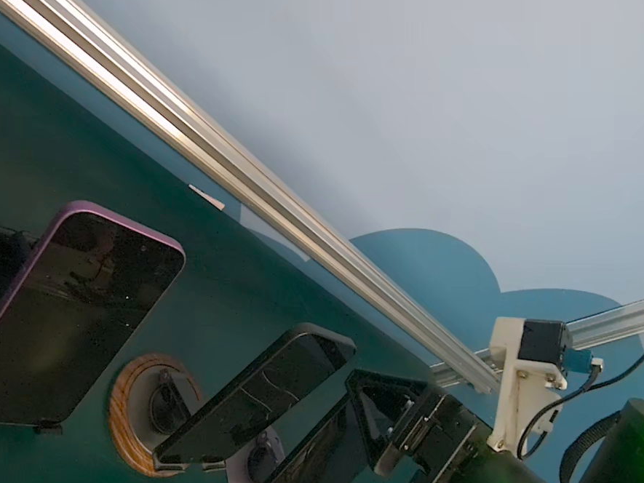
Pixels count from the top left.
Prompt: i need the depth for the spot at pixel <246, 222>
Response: 0.574 m

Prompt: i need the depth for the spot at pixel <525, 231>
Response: 0.629 m

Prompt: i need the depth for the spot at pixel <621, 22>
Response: 0.425 m

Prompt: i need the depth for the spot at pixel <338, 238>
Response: 0.565 m

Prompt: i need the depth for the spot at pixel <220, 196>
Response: 0.536 m

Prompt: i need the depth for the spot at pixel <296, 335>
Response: 0.282 m

